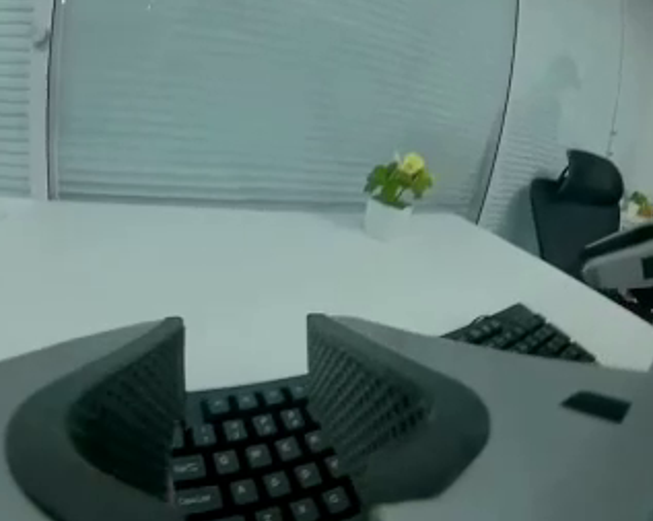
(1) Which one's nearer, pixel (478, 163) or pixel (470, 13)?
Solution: pixel (470, 13)
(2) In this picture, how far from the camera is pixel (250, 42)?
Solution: 16.7 inches
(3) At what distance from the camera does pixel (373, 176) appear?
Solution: 21.8 inches
